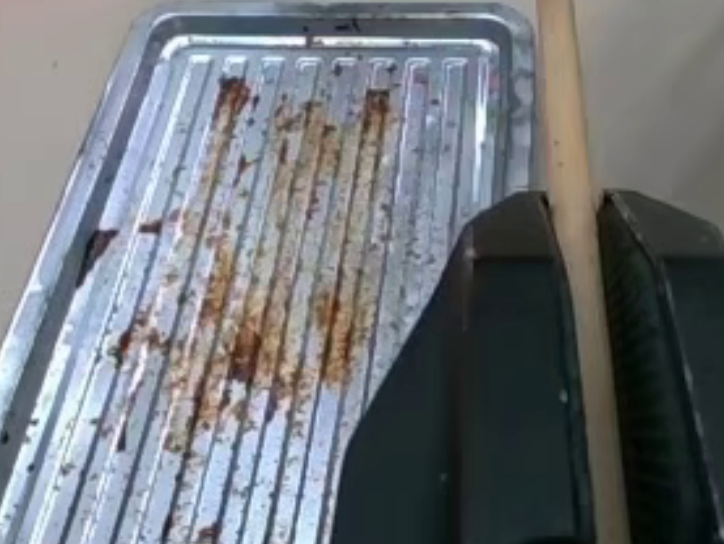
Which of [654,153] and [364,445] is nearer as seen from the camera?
[364,445]

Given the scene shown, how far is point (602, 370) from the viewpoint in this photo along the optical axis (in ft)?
0.260

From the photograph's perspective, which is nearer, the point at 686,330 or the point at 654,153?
the point at 686,330

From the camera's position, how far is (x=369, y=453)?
69 millimetres

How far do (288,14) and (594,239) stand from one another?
27.6 cm

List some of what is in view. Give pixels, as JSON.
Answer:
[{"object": "thin pale wooden skewer", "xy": [571, 241]}]

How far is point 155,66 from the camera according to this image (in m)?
0.350

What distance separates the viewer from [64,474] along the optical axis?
0.868ft

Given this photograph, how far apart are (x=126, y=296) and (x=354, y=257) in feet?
0.206

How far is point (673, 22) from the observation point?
0.335 metres

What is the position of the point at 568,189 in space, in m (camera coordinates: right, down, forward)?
(0.018, -0.007, 0.091)

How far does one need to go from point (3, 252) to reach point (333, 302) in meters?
0.100

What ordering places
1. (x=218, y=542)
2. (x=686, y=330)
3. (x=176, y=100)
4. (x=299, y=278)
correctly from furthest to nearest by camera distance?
(x=176, y=100) > (x=299, y=278) > (x=218, y=542) > (x=686, y=330)

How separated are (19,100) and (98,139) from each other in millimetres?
42

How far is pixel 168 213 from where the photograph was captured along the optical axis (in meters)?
0.310

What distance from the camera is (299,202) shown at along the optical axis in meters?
0.306

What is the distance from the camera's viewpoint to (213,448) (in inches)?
10.35

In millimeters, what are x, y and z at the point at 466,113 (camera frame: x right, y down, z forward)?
(32, -49, 317)
